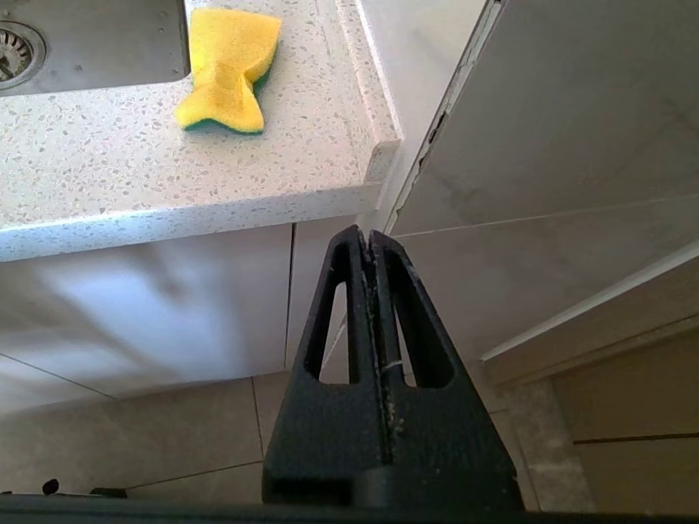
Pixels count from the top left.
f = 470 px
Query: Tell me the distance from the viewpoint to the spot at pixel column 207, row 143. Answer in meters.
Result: 0.314 meters
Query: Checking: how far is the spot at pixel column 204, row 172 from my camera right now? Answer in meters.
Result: 0.305 meters
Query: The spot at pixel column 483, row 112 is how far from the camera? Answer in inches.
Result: 9.5 inches
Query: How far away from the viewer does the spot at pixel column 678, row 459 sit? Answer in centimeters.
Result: 97.6 centimeters
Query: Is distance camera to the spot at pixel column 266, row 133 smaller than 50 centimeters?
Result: yes
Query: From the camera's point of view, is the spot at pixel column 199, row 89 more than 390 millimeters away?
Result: no
